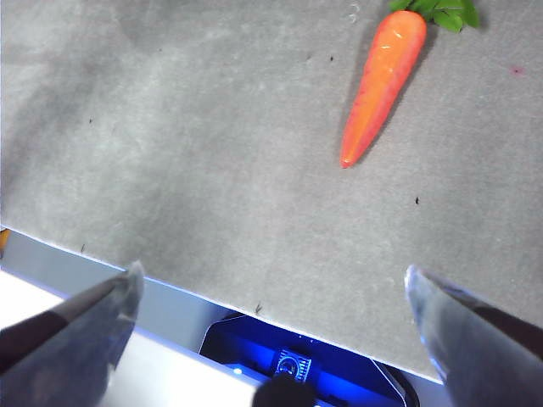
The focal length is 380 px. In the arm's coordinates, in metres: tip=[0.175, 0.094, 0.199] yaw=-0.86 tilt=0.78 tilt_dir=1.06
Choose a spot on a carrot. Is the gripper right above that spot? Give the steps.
Carrot: pixel (399, 40)
Where the gripper would land: (353, 313)
Offset right in the picture ≈ 0.057 m
Offset up in the picture ≈ 0.215 m
Picture right, in the arm's axes = (cos(yaw), sin(yaw)) = (cos(-0.86), sin(-0.86)) = (0.652, -0.758)
Picture up, in the arm's axes = (-sin(yaw), cos(yaw)) = (0.758, 0.652)
Move = offset right · picture right + offset up · picture up = 0.057 · (0.652, -0.758) + 0.215 · (0.758, 0.652) = (0.200, 0.097) m
Target = tip + move = (0.175, 0.094) + (0.200, 0.097) = (0.375, 0.191) m
Length of the move = √(0.200² + 0.097²) = 0.222 m
Lined up (within 0.02 m)? 0.222 ≥ 0.02, so no
